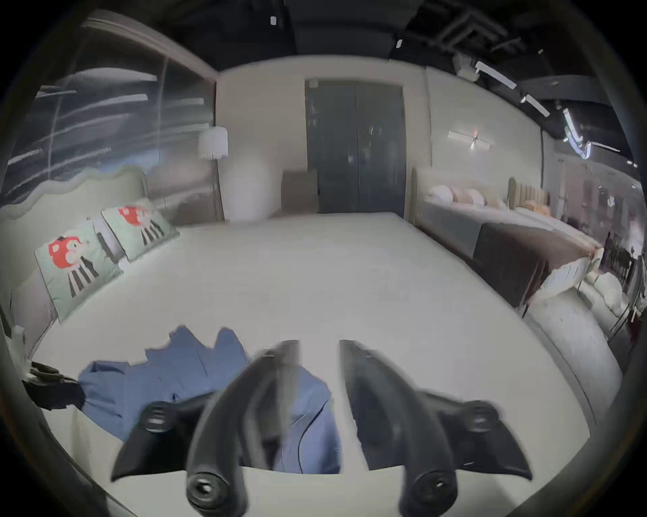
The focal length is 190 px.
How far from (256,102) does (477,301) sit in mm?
3166

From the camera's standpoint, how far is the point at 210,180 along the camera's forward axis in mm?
2217

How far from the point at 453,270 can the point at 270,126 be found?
109.19 inches

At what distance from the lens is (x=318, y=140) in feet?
7.609

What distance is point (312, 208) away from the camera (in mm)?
1813

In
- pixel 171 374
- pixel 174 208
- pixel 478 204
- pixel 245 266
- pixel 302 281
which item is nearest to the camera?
pixel 171 374

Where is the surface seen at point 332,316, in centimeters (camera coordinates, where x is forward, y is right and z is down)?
(37.4, 1.9, 11.5)

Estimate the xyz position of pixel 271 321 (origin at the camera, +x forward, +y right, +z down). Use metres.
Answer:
(0.363, -0.103, 0.125)

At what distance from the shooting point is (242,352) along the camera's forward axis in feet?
0.926

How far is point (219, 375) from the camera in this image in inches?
9.26

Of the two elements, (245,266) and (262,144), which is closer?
(245,266)

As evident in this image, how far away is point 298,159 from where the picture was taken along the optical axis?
7.924ft

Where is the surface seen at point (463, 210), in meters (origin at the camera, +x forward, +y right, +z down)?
(1.615, 1.471, -0.514)

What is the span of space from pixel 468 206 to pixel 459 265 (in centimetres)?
200.6

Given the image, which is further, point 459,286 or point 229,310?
point 459,286

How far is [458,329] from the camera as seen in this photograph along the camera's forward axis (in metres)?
0.306

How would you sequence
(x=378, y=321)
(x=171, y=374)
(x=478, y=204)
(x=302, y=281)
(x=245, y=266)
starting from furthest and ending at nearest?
(x=478, y=204), (x=245, y=266), (x=302, y=281), (x=378, y=321), (x=171, y=374)

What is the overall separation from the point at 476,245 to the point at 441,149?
1.918 meters

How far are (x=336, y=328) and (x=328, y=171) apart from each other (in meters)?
2.562

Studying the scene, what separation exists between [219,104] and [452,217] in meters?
3.513

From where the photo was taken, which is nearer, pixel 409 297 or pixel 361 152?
pixel 409 297

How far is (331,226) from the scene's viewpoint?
99.1cm

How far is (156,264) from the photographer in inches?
25.04
